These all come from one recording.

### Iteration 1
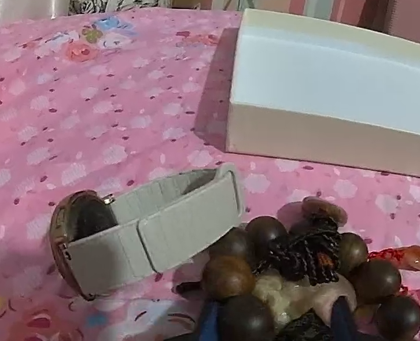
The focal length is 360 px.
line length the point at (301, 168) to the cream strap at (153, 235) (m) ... 0.118
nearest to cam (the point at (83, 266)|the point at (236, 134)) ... point at (83, 266)
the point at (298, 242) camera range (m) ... 0.134

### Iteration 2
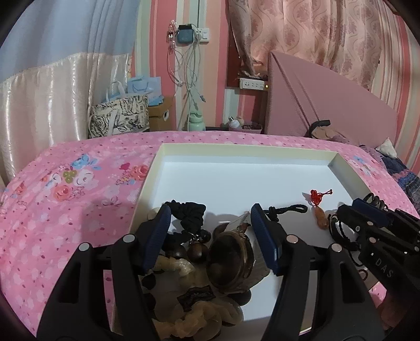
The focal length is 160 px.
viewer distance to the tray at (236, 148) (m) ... 0.241
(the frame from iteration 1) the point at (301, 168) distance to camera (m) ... 0.208
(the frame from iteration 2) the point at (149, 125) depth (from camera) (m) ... 0.632
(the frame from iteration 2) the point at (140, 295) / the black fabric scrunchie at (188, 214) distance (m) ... 0.113
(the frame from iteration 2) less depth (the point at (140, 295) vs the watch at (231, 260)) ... point at (140, 295)
